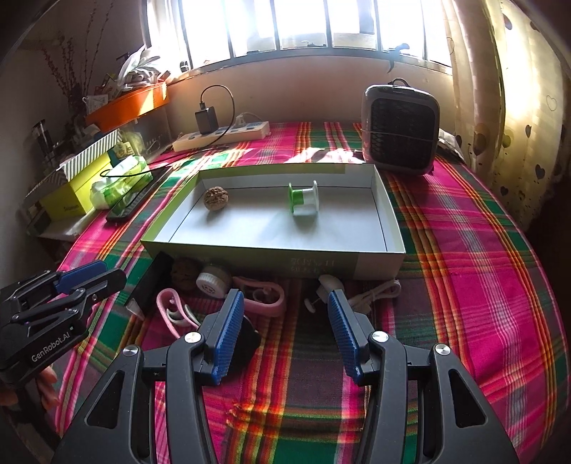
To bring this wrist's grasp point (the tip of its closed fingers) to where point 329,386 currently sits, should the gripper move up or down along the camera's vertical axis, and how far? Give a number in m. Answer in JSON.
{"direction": "down", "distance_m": 0.060}

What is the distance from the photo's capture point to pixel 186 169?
0.39 meters

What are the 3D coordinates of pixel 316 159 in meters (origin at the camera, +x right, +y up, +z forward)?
(0.055, 0.135, 0.349)

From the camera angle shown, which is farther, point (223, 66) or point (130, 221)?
point (223, 66)

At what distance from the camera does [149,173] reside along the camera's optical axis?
40.3 centimetres

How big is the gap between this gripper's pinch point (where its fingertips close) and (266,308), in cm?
2.8

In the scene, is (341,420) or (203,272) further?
(203,272)

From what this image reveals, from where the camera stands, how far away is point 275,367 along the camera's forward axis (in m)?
0.13

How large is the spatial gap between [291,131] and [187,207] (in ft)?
1.10

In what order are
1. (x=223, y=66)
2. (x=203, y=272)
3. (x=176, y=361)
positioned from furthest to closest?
(x=223, y=66) > (x=203, y=272) > (x=176, y=361)

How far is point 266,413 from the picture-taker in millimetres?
107

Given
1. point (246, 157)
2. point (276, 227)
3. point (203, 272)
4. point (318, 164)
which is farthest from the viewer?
point (246, 157)

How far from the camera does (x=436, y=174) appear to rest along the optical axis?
29.3 centimetres

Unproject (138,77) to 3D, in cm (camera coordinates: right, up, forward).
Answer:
(-38.4, 42.8, 36.3)

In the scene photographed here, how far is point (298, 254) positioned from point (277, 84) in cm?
55.6

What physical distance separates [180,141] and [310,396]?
0.59m

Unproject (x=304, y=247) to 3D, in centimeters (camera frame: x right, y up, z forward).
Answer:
(2.0, -0.8, 20.7)

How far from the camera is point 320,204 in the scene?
0.25 metres

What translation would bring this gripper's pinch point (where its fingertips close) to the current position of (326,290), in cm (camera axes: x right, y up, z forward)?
(2.9, 0.0, 2.1)

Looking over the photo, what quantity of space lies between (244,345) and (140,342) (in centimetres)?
10.3

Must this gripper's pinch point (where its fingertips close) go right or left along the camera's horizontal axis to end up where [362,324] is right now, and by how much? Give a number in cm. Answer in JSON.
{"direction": "right", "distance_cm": 3.3}

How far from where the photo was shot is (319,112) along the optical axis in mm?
533

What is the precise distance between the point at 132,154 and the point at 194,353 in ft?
2.18

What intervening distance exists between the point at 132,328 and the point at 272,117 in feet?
1.99

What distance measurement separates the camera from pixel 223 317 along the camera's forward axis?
9.1 cm

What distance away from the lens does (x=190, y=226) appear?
0.25 m

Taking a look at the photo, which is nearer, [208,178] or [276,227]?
[276,227]
